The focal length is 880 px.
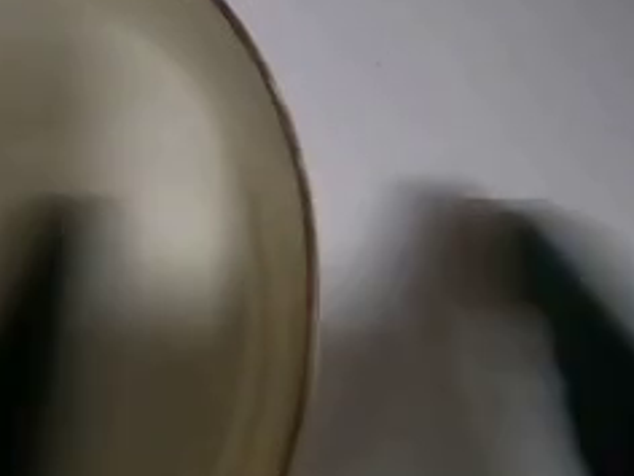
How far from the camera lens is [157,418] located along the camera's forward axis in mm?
135

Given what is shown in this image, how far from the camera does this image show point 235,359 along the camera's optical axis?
13.6cm

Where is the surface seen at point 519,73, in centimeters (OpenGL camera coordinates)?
(3.4, 2.8, -15.2)

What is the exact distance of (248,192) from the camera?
138 mm

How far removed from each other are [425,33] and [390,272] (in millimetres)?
44

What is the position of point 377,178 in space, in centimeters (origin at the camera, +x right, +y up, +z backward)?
(1.0, 1.0, -14.9)

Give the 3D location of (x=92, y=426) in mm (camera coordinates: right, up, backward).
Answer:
(-35, -29, -134)

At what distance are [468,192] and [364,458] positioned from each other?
46 mm

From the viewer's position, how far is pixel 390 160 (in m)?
0.150

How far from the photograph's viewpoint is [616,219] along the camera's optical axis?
0.143 meters

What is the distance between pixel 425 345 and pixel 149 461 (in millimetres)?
47

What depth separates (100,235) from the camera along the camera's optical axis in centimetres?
14.1

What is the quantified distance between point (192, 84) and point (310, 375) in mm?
50

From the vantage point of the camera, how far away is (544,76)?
5.96 inches

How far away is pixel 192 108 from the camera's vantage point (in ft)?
0.459

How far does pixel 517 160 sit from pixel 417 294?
0.028 metres

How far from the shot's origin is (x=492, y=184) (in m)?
0.147

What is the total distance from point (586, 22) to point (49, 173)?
0.094 metres
